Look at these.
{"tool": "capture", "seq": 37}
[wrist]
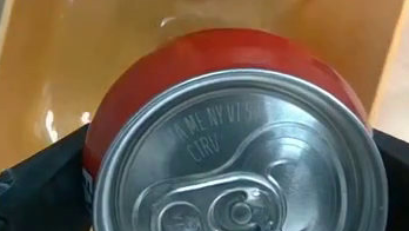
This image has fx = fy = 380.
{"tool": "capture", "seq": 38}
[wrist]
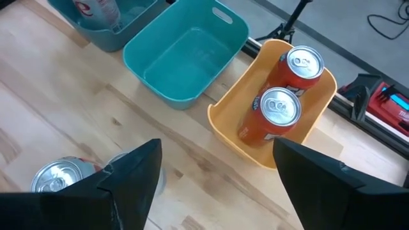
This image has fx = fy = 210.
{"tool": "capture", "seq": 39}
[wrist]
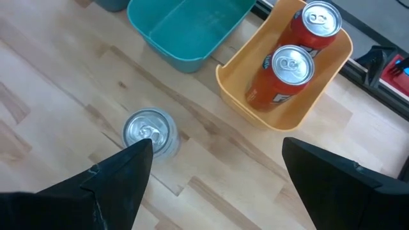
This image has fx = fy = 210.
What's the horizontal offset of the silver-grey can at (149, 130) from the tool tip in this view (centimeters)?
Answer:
left by 7.2
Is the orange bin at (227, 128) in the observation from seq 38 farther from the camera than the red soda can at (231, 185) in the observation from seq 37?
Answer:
Yes.
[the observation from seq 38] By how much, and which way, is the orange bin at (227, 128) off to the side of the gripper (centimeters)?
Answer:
right by 3.4
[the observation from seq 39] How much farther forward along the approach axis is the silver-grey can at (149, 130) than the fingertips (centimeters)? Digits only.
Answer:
11.8
